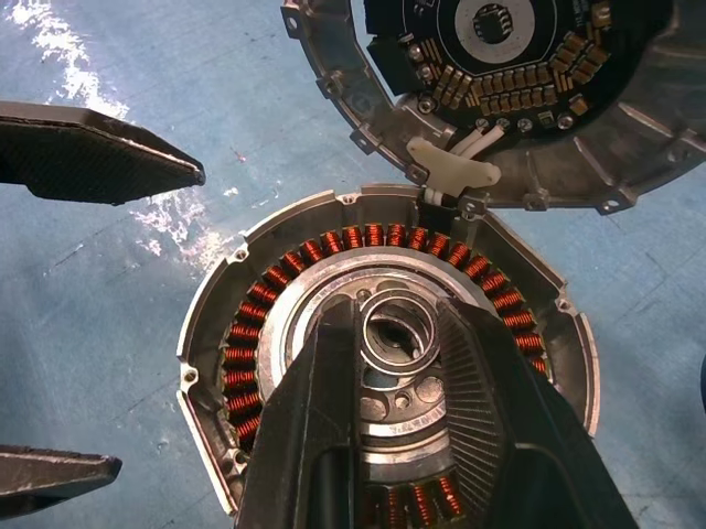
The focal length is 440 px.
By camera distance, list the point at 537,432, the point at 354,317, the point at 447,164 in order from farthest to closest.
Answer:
1. the point at 447,164
2. the point at 354,317
3. the point at 537,432

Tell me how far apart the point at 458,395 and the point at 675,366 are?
9.3 centimetres

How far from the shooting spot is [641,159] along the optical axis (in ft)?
0.281

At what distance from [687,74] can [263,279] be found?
0.329 feet

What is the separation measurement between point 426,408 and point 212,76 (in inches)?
7.67

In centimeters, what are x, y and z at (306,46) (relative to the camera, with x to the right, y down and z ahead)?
(-1.0, -5.3, 10.6)

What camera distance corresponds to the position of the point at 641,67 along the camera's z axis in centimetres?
7.6

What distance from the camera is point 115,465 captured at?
8.5 centimetres

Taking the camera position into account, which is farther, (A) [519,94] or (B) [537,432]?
(A) [519,94]

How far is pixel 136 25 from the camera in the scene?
0.809ft

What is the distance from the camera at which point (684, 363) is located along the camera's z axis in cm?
13.1

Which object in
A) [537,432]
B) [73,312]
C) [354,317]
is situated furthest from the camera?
[73,312]

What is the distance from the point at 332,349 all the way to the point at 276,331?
0.041 m

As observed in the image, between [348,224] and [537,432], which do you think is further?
[348,224]

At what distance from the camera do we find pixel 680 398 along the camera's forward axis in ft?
0.411

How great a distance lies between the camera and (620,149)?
8.7cm

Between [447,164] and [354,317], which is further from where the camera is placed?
[447,164]

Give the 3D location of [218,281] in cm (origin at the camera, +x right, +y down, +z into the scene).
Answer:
(-3.3, 0.4, 11.2)

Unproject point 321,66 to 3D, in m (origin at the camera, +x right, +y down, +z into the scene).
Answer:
(-0.006, -0.050, 0.109)

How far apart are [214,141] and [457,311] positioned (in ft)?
0.478

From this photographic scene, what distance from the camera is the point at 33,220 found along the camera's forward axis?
0.174 m

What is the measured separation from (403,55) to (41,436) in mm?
148

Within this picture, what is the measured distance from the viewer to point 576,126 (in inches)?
3.58
